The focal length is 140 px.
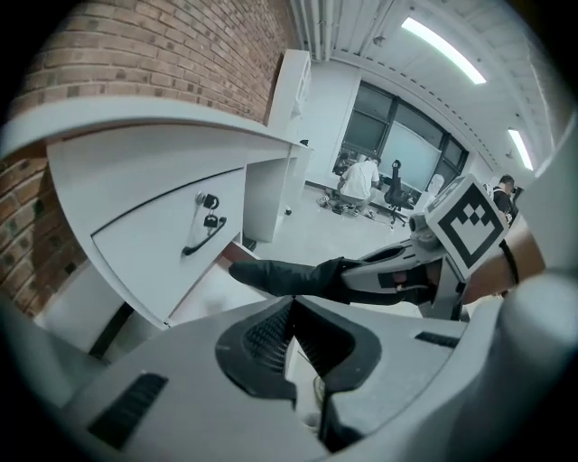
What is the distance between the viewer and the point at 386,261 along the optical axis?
134 mm

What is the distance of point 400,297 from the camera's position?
0.451ft

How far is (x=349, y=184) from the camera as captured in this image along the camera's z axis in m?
1.781

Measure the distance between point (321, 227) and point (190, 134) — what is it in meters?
1.493

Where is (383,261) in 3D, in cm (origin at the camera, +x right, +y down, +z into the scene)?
(11.0, 3.6, 13.8)

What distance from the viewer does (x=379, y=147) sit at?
2429mm

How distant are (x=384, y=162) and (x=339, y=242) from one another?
2.693 m

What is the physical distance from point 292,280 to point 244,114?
1421 mm

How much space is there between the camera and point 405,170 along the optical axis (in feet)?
8.442

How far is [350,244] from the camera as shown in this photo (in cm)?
138.0

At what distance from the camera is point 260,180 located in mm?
828

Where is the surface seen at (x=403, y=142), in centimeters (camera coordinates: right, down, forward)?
(263.9, -203.0, 226.3)

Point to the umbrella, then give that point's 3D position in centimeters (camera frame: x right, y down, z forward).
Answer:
[289,275], at (0.2, 7.9, 22.8)

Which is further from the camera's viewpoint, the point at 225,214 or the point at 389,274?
the point at 225,214

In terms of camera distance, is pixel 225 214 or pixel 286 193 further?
pixel 286 193

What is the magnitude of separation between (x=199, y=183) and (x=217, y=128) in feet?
0.289

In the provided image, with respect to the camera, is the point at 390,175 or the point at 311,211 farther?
the point at 390,175

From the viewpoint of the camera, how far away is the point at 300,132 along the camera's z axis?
2355 millimetres
